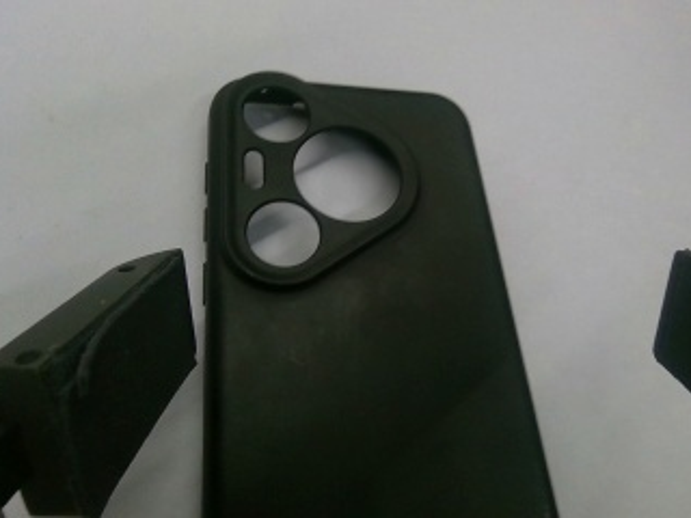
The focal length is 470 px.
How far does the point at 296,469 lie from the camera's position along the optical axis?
0.099 meters

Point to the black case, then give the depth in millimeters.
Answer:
(348, 324), 112 millimeters

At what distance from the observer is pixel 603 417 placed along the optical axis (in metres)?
0.125

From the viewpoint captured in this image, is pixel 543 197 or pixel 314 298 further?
pixel 543 197

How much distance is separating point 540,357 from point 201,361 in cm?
9.0

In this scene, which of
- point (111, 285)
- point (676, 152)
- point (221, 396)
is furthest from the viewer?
point (676, 152)

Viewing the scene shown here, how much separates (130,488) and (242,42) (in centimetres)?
12.9

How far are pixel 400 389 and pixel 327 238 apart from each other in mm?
41

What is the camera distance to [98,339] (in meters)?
0.064

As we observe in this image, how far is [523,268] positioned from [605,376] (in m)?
0.038

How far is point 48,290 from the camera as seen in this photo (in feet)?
0.366

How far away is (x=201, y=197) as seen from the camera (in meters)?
0.128

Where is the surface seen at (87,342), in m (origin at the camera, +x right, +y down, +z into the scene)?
(-0.034, 0.011, 0.063)

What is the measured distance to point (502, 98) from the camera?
0.539ft

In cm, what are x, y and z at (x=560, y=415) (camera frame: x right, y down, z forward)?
(5.8, 4.2, 12.3)

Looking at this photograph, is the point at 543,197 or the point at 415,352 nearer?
the point at 415,352

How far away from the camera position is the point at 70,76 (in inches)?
5.29

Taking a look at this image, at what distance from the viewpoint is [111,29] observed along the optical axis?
5.63 inches
